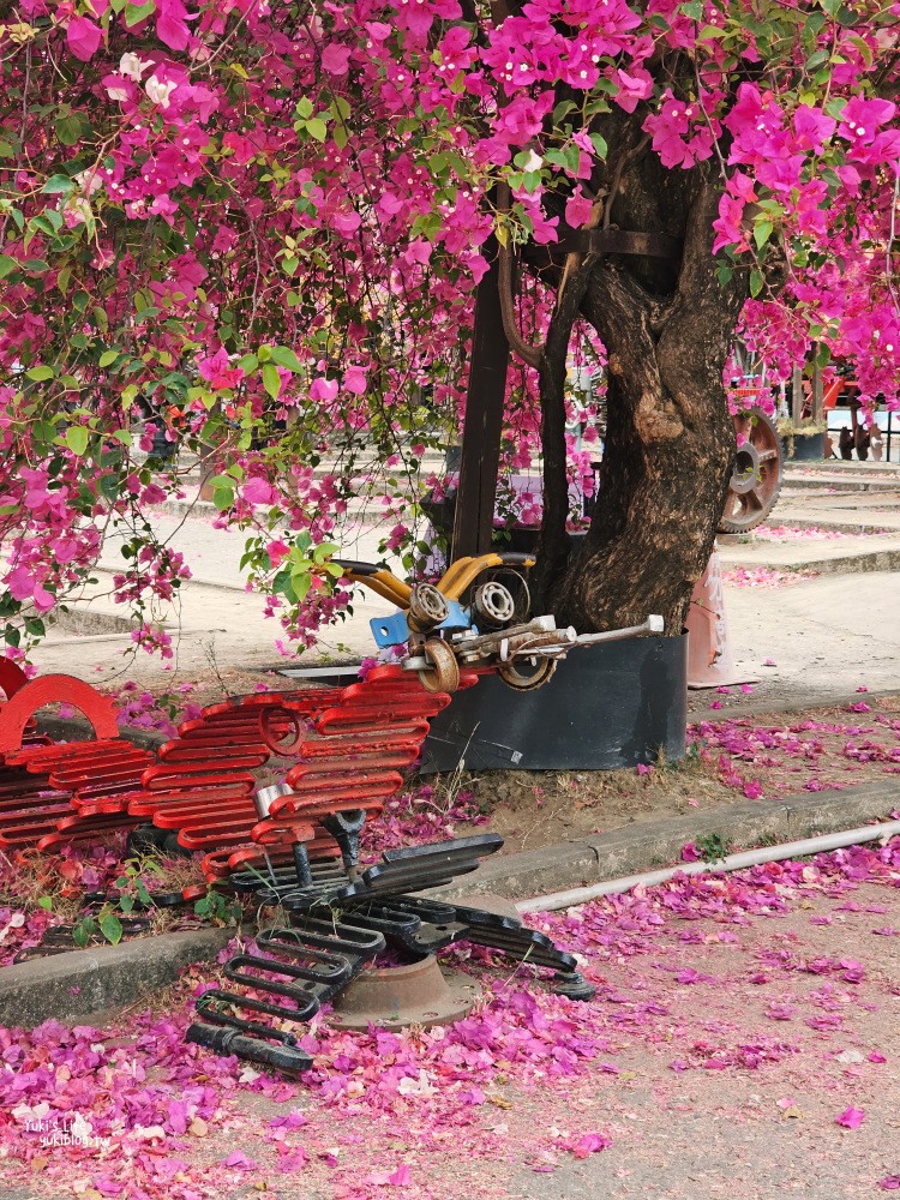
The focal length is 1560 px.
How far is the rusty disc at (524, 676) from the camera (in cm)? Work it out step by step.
Edge pixels: (498, 676), (557, 664)
Physical size ~ 19.8 cm
Apparent size = sqrt((557 - 498)**2 + (676 - 664)**2) = 60 px
Distance from the camera = focal length * physical size / apparent size = 1560 * 19.8 / 60 = 514.8 cm
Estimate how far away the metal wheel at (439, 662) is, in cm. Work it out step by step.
Edge pixels: (438, 637), (438, 692)
Physical size ~ 16.3 cm
Apparent size = 692 - 637 = 55 px
Distance from the camera = focal length * physical size / apparent size = 1560 * 16.3 / 55 = 462.3 cm
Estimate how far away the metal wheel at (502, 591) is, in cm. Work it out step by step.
Edge pixels: (500, 567), (500, 628)
Physical size ~ 23.6 cm
Apparent size = 628 - 567 = 61 px
Distance from the camera = focal length * physical size / apparent size = 1560 * 23.6 / 61 = 603.5 cm
